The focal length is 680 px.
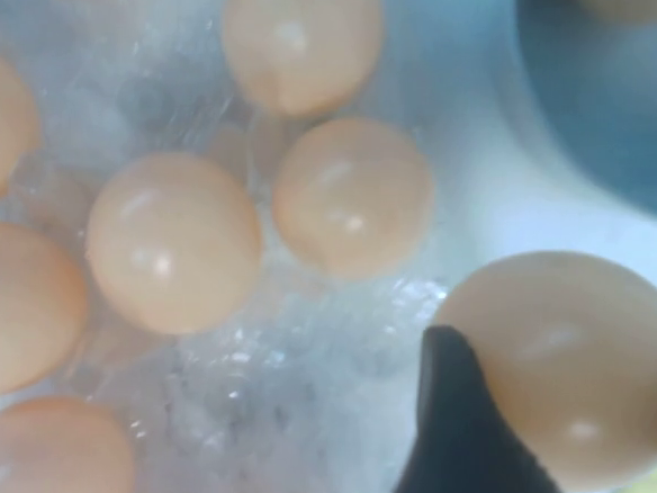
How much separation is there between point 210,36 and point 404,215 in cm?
8.3

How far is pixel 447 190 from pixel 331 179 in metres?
0.06

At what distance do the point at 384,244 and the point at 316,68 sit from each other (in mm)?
50

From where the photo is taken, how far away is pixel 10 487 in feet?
0.53

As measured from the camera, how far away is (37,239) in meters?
0.18

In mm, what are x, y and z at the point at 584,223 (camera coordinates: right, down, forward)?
(84, -8, 227)

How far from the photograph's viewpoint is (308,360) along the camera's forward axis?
0.21 m

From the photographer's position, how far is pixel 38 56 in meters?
0.20

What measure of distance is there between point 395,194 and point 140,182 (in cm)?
6.3

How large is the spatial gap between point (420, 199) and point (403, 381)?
0.07 m

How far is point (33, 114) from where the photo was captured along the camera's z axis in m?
0.19

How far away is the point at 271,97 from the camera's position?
0.19m

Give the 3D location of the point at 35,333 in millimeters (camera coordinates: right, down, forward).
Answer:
(-72, 22, 168)

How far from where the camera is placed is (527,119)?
0.21 meters

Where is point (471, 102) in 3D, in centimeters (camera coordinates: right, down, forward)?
(4.5, -4.5, 21.6)

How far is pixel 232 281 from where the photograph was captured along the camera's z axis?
0.17 metres

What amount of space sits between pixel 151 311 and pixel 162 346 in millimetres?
39

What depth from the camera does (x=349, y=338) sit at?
0.21m
